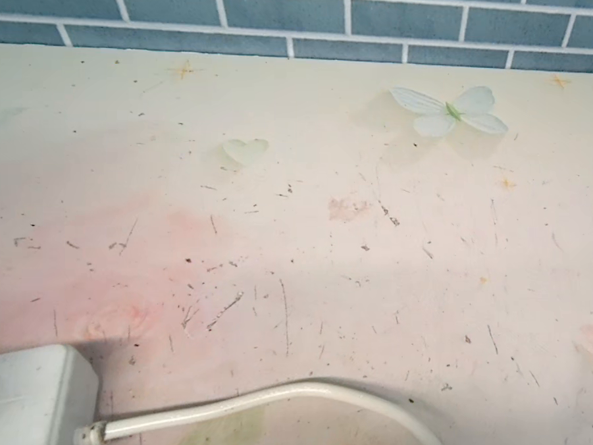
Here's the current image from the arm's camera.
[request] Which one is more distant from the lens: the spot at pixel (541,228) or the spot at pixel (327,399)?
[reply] spot at pixel (541,228)
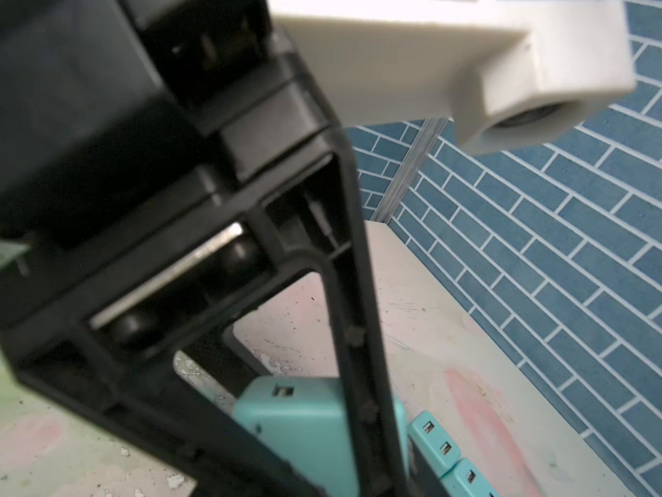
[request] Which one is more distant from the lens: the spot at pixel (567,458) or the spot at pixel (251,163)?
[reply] spot at pixel (567,458)
